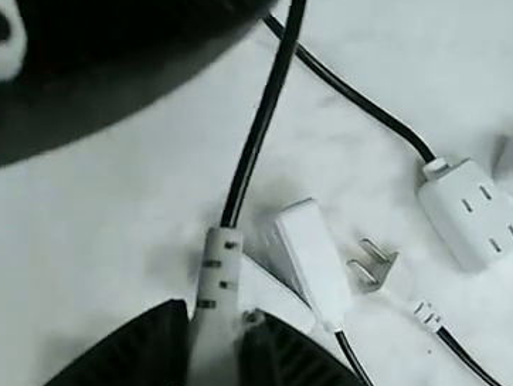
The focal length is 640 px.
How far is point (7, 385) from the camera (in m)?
0.253
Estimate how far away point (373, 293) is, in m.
0.286
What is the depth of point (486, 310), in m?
0.302
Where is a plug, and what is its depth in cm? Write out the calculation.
Pixel: (474, 216)
Edges: (433, 160), (501, 257)
Size in the image = √((501 - 433)² + (257 - 160)²) = 118 px
Actual size ≈ 5.4 cm
Distance = focal length × actual size / size in the image = 640 × 5.4 / 118 = 29.3 cm
